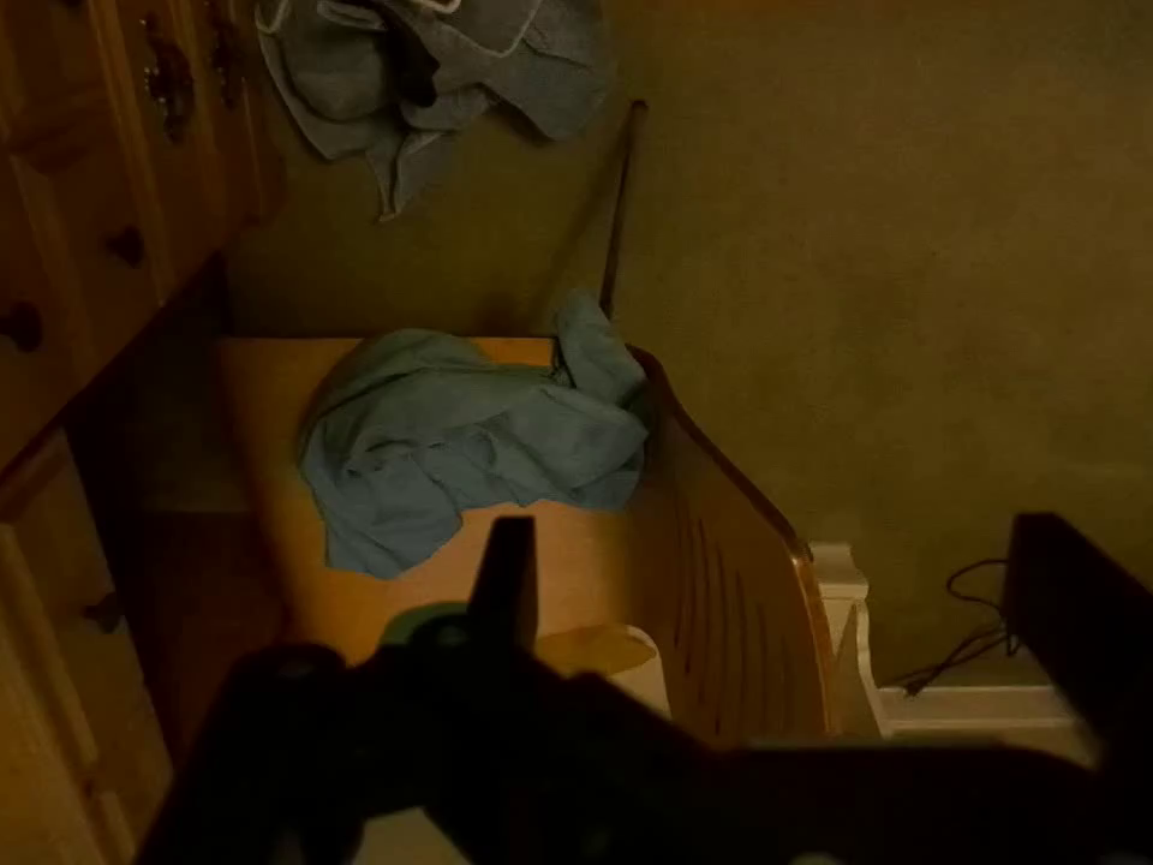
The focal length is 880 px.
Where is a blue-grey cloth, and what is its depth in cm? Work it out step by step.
Position in the image: (442, 434)
Endpoints: (306, 481), (644, 378)
Size in the image = √((644 - 306)² + (481 - 378)²) = 353 px
Actual size ≈ 33.7 cm
Distance = focal length × actual size / size in the image = 880 × 33.7 / 353 = 84.0 cm
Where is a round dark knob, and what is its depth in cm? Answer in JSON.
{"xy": [15, 326], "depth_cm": 56.1}
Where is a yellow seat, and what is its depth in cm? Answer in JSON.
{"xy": [687, 566], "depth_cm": 76.7}
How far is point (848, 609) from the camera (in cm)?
120.2
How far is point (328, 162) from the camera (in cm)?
112.3
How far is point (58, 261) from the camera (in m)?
0.623
